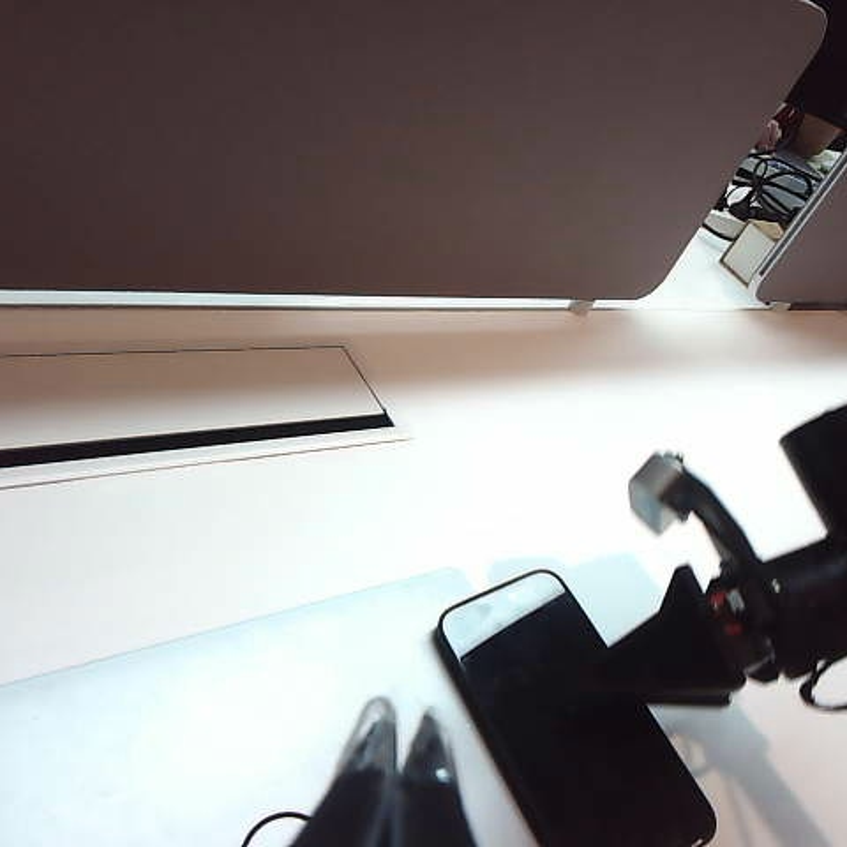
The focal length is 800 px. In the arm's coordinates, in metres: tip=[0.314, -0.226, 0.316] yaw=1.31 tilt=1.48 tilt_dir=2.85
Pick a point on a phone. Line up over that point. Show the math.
Phone: pixel (572, 724)
Spot straight below the gripper: below the image
Offset right in the image ~ 0.158 m
Offset up in the image ~ 0.209 m
Image right, in the arm's axes = (cos(yaw), sin(yaw)) = (cos(1.31), sin(1.31)) = (0.258, 0.966)
Image up, in the arm's axes = (-sin(yaw), cos(yaw)) = (-0.966, 0.258)
Move = offset right * image right + offset up * image up = 0.158 * (0.258, 0.966) + 0.209 * (-0.966, 0.258) = (-0.161, 0.207) m
Target = tip + move = (0.314, -0.226) + (-0.161, 0.207) = (0.153, -0.019) m
Distance to move = sqrt((-0.161)**2 + 0.207**2) = 0.262 m
Lined up to begin with (within 0.02 m)? 0.262 >= 0.02, so no
